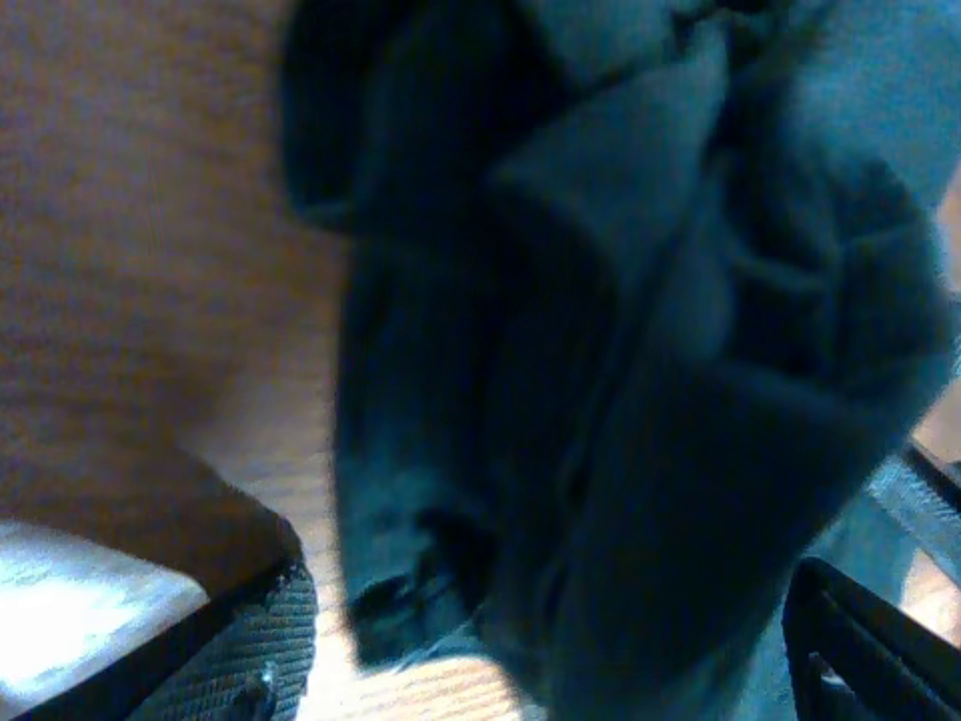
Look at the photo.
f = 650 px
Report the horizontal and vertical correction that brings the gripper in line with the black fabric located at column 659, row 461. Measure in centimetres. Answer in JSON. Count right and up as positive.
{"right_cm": 1.7, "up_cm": 2.2}
